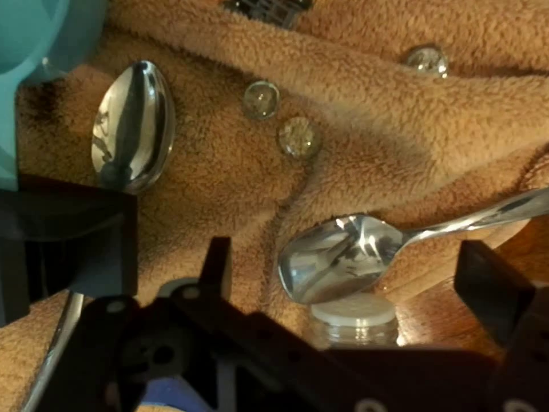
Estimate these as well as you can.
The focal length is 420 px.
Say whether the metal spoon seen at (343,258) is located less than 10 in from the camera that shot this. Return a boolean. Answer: true
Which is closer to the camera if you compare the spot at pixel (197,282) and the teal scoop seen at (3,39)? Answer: the spot at pixel (197,282)
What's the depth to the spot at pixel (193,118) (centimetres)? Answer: approximately 20.2 cm
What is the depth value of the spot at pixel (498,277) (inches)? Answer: approximately 5.2 in
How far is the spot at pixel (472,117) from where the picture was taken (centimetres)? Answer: approximately 17.1 cm
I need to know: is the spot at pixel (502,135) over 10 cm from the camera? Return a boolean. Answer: true
